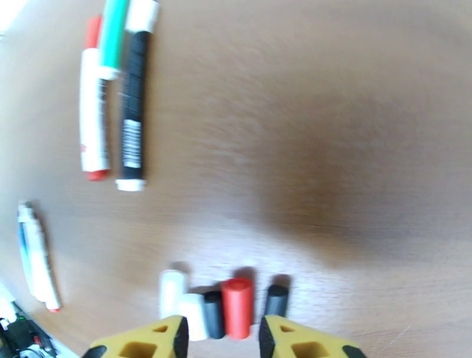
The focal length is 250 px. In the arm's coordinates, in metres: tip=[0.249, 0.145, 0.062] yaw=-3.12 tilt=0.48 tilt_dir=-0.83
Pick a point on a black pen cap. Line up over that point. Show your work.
Black pen cap: at (213, 301)
Where the gripper would land: (265, 268)
Gap right in the picture ~ -0.029 m
Gap up in the picture ~ -0.021 m
Picture right, in the arm's axes = (cos(yaw), sin(yaw)) = (cos(-3.12), sin(-3.12)) = (-1.000, -0.022)
Picture up, in the arm's axes = (-sin(yaw), cos(yaw)) = (0.022, -1.000)
Move = gap right * picture right + gap up * picture up = -0.029 * (-1.000, -0.022) + (-0.021) * (0.022, -1.000) = (0.029, 0.022) m
Target = tip + move = (0.249, 0.145) + (0.029, 0.022) = (0.278, 0.167) m
Distance to move = sqrt(0.029**2 + 0.022**2) = 0.036 m
Already lined up (within 0.02 m)? 0.036 >= 0.02, so no
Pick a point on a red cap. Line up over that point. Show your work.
Red cap: at (238, 289)
Where the gripper would land: (265, 268)
Gap right in the picture ~ -0.012 m
Gap up in the picture ~ -0.010 m
Picture right, in the arm's axes = (cos(yaw), sin(yaw)) = (cos(-3.12), sin(-3.12)) = (-1.000, -0.022)
Picture up, in the arm's axes = (-sin(yaw), cos(yaw)) = (0.022, -1.000)
Move = gap right * picture right + gap up * picture up = -0.012 * (-1.000, -0.022) + (-0.010) * (0.022, -1.000) = (0.012, 0.010) m
Target = tip + move = (0.249, 0.145) + (0.012, 0.010) = (0.261, 0.155) m
Distance to move = sqrt(0.012**2 + 0.010**2) = 0.016 m
Already lined up (within 0.02 m)? 0.016 < 0.02, so yes
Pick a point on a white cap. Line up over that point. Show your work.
White cap: at (190, 307)
Where the gripper would land: (265, 268)
Gap right in the picture ~ -0.046 m
Gap up in the picture ~ -0.030 m
Picture right, in the arm's axes = (cos(yaw), sin(yaw)) = (cos(-3.12), sin(-3.12)) = (-1.000, -0.022)
Picture up, in the arm's axes = (-sin(yaw), cos(yaw)) = (0.022, -1.000)
Move = gap right * picture right + gap up * picture up = -0.046 * (-1.000, -0.022) + (-0.030) * (0.022, -1.000) = (0.045, 0.031) m
Target = tip + move = (0.249, 0.145) + (0.045, 0.031) = (0.294, 0.176) m
Distance to move = sqrt(0.045**2 + 0.031**2) = 0.055 m
Already lined up (within 0.02 m)? 0.055 >= 0.02, so no
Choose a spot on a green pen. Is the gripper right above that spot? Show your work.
Green pen: at (115, 10)
Where the gripper would land: (265, 268)
Gap right in the picture ~ -0.113 m
Gap up in the picture ~ 0.196 m
Picture right, in the arm's axes = (cos(yaw), sin(yaw)) = (cos(-3.12), sin(-3.12)) = (-1.000, -0.022)
Picture up, in the arm's axes = (-sin(yaw), cos(yaw)) = (0.022, -1.000)
Move = gap right * picture right + gap up * picture up = -0.113 * (-1.000, -0.022) + 0.196 * (0.022, -1.000) = (0.117, -0.194) m
Target = tip + move = (0.249, 0.145) + (0.117, -0.194) = (0.366, -0.049) m
Distance to move = sqrt(0.117**2 + (-0.194)**2) = 0.227 m
Lined up (within 0.02 m)? 0.227 >= 0.02, so no
